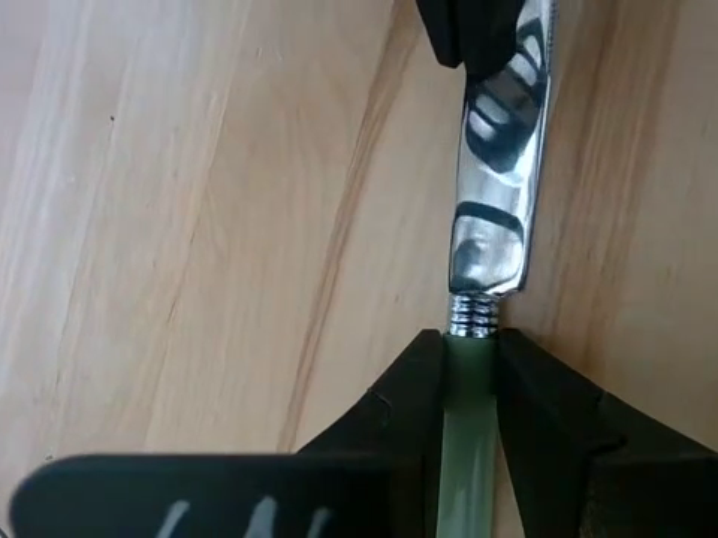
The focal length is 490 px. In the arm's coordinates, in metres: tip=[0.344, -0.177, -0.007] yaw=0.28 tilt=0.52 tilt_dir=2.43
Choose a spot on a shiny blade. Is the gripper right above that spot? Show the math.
Shiny blade: pixel (498, 195)
Spot straight below the gripper: (464, 357)
Offset right in the picture ≈ 0.011 m
Offset up in the picture ≈ 0.033 m
Picture right, in the arm's axes = (cos(yaw), sin(yaw)) = (cos(0.28), sin(0.28)) = (0.961, 0.276)
Picture up, in the arm's axes = (-sin(yaw), cos(yaw)) = (-0.276, 0.961)
Move = offset right × picture right + offset up × picture up = 0.011 × (0.961, 0.276) + 0.033 × (-0.276, 0.961) = (0.001, 0.035) m
New position = tip + move = (0.344, -0.177) + (0.001, 0.035) = (0.345, -0.142) m
Distance to move = √(0.001² + 0.035²) = 0.035 m
Lined up (within 0.02 m)? 0.035 ≥ 0.02, so no
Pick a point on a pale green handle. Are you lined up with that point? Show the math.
Pale green handle: pixel (470, 411)
Spot straight below the gripper: (464, 357)
Offset right in the picture ≈ 0.004 m
Offset up in the picture ≈ -0.009 m
Picture right, in the arm's axes = (cos(yaw), sin(yaw)) = (cos(0.28), sin(0.28)) = (0.961, 0.276)
Picture up, in the arm's axes = (-sin(yaw), cos(yaw)) = (-0.276, 0.961)
Move = offset right × picture right + offset up × picture up = 0.004 × (0.961, 0.276) + (-0.009) × (-0.276, 0.961) = (0.006, -0.008) m
New position = tip + move = (0.344, -0.177) + (0.006, -0.008) = (0.350, -0.185) m
Distance to move = √(0.006² + (-0.008)²) = 0.010 m
Lined up (within 0.02 m)? 0.010 < 0.02, so yes
